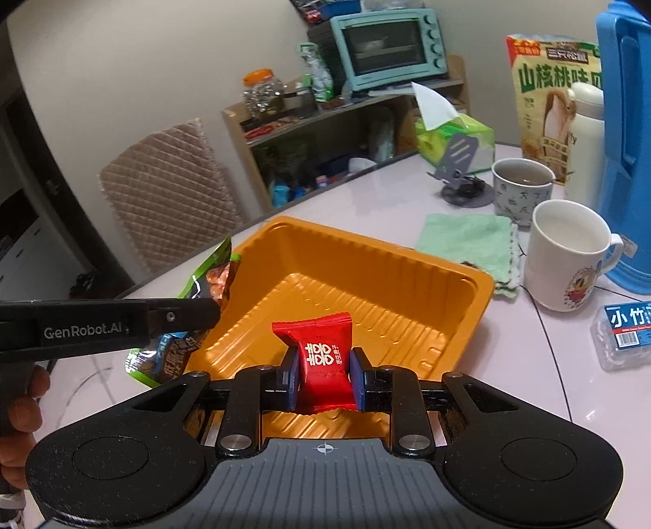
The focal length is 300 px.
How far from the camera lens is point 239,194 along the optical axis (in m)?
1.301

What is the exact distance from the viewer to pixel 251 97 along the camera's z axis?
0.915 meters

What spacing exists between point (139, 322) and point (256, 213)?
1.340m

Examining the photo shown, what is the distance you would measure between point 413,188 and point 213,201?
0.781m

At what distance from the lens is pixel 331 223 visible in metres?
0.462

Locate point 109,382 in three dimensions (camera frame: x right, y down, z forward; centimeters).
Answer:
(-30.9, 14.6, 33.8)

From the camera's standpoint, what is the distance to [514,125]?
84.8 cm

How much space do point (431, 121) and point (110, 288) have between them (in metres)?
2.667

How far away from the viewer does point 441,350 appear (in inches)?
10.07

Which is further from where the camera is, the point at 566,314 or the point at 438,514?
the point at 566,314

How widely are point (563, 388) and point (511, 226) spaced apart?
0.204 metres

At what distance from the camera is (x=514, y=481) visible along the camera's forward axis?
0.039 metres

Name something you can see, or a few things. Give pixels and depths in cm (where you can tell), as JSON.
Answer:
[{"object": "cloth", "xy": [468, 240], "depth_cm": 31.5}, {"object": "mug", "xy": [570, 252], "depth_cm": 18.7}, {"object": "tray", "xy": [468, 301]}]

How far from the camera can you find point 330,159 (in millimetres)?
1304

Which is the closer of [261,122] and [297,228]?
[297,228]

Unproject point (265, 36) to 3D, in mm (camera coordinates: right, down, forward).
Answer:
(-243, -999, 925)

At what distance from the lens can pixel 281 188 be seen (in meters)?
1.043

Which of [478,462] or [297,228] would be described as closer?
[478,462]
